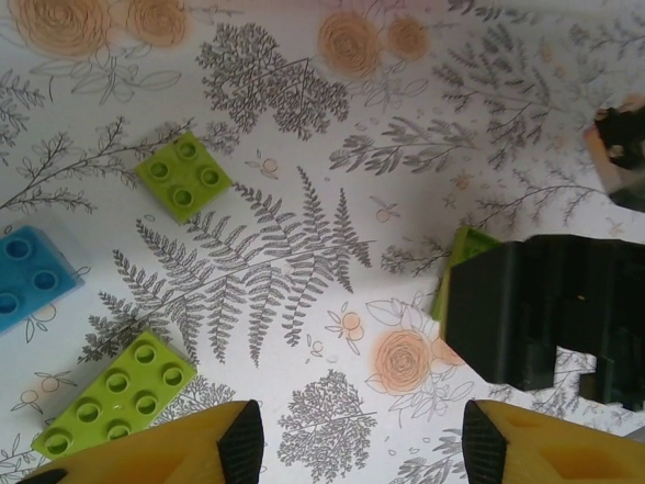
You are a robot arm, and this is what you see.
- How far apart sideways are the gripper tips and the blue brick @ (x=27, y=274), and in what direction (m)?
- Left 0.138 m
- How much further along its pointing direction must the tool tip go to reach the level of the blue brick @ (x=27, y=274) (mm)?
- 87 mm
